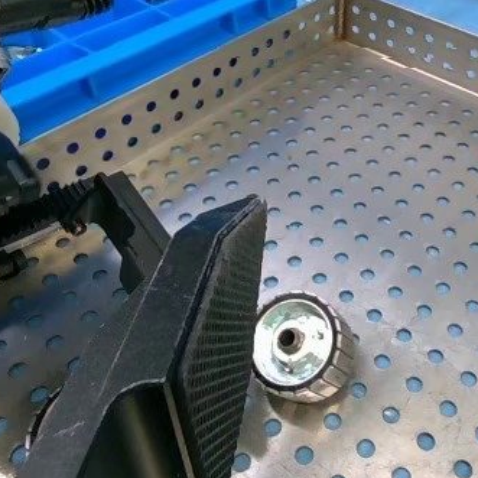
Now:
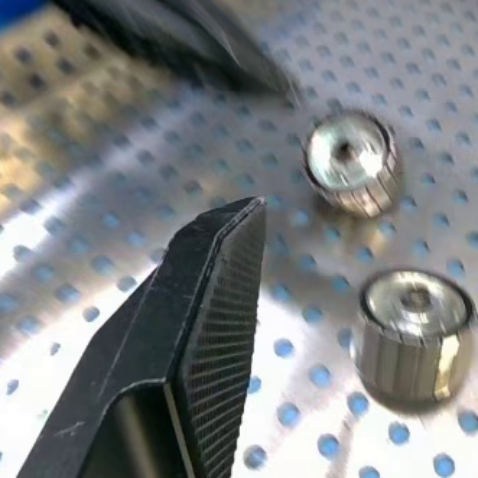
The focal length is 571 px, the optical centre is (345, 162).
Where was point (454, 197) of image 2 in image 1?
[412, 386]
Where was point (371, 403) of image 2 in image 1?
out of view
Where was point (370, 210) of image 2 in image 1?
[317, 404]
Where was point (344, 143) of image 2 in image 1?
[291, 332]
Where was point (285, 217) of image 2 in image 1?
hidden
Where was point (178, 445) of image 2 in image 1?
on the gripper
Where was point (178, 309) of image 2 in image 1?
on the gripper
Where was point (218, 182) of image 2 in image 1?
hidden
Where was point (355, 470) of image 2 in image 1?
out of view
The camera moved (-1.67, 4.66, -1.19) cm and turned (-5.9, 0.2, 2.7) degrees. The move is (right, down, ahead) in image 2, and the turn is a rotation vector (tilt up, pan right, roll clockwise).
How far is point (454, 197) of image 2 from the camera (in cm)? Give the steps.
In image 1: (412, 386)
Lens distortion: small
Without the rotation = (412, 386) rotated by (5.9, -0.2, -2.7) degrees = (417, 317)
Shift in y = 317 − 197 = 120 px
Pixels from centre = 317 − 162 = 155 px
Depth = (focal length × move down − pixels from centre × move ahead) ÷ shift = (571 × 4.66 − 155 × (-1.19)) ÷ 120 = (2660.86 − (-184.45)) ÷ 120 = 2845.31 ÷ 120 = 23.7 cm
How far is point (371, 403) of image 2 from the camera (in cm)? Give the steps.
In image 1: out of view, so can't triangulate
Depth by eye ≈ 17.8 cm
